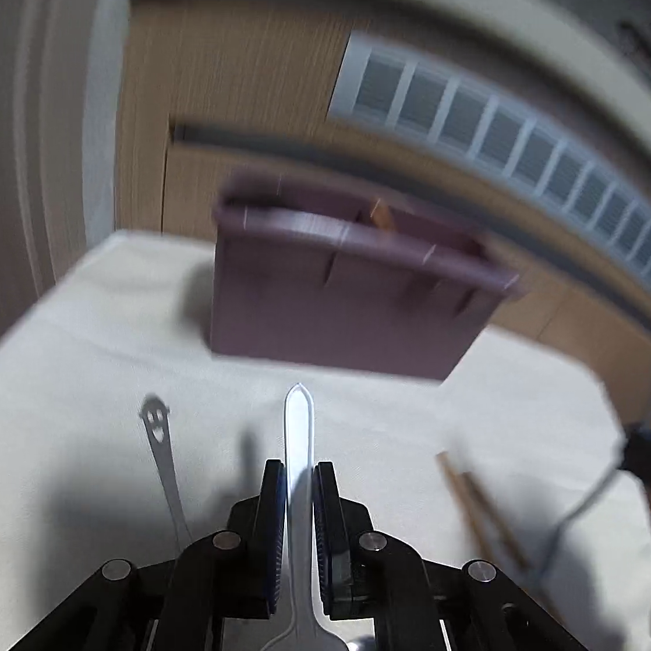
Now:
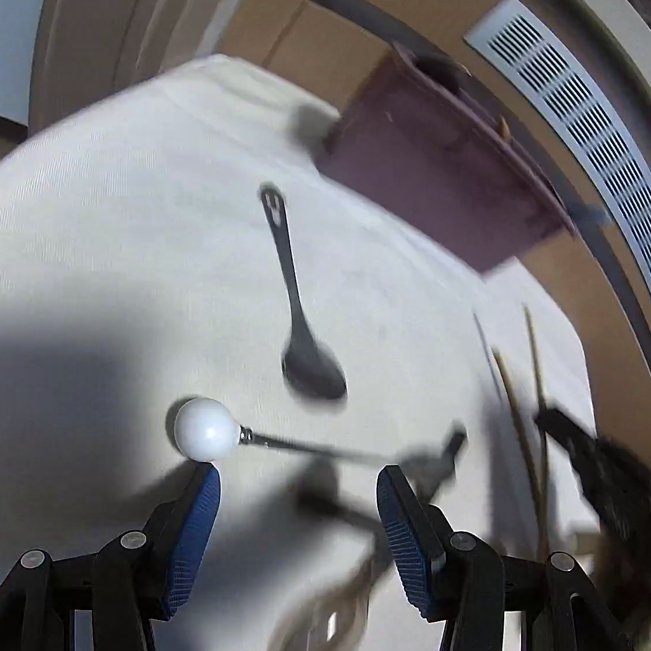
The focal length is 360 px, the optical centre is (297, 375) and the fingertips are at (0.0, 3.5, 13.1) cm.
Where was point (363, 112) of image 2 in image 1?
[219, 276]
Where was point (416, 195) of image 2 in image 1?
[315, 338]
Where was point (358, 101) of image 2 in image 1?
[217, 263]
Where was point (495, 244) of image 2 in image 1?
[439, 341]
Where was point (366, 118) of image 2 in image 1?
[222, 282]
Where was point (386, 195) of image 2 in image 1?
[288, 349]
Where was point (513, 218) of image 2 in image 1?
[443, 310]
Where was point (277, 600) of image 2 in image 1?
out of view
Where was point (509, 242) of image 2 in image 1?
[457, 330]
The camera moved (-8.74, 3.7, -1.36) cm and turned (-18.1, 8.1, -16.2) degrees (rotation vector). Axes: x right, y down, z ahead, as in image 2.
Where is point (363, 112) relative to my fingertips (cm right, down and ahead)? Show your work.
Match in image 1: (219, 276)
Lens distortion: too large to triangulate
Estimated depth: about 17.3 cm
Right of the camera: about 4.0 cm
Down from the camera: about -16.0 cm
From the fingertips = (right, down, depth) - fingertips = (4.0, -16.0, 17.3) - (0.0, 3.5, 13.1) = (4.0, -19.5, 4.2) cm
Between the fingers? no
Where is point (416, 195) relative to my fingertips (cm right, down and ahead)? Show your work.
Match in image 1: (315, 338)
Lens distortion: too large to triangulate
Estimated depth: about 22.3 cm
Right of the camera: about 8.5 cm
Down from the camera: about -12.8 cm
From the fingertips = (right, down, depth) - fingertips = (8.5, -12.8, 22.3) - (0.0, 3.5, 13.1) = (8.5, -16.3, 9.2) cm
Between the fingers? no
